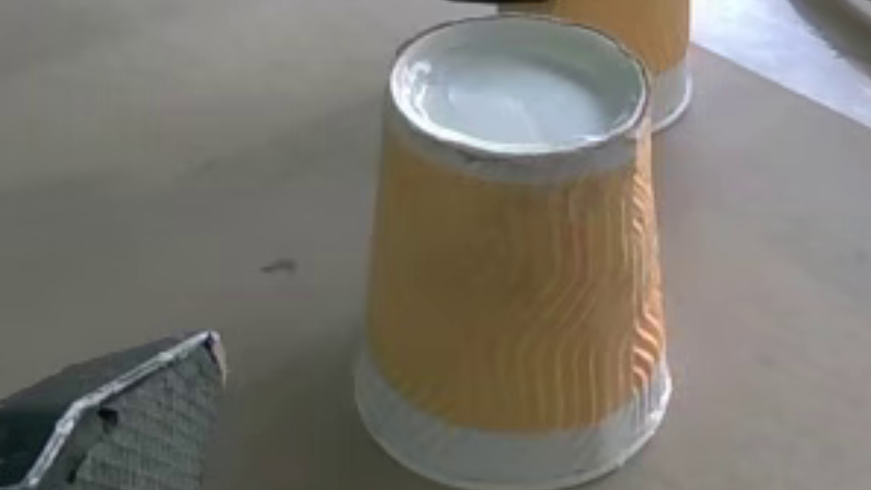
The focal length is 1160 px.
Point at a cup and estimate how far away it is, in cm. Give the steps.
Pixel: (511, 374)
Endpoints: (373, 253), (655, 253)
Span in the image = 655 − 373 = 282 px
Real span ≈ 5.9 cm
Depth = focal length × real span / span in the image = 1160 × 5.9 / 282 = 24.3 cm
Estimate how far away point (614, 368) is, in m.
0.25
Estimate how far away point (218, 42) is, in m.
0.40
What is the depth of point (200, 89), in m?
0.37
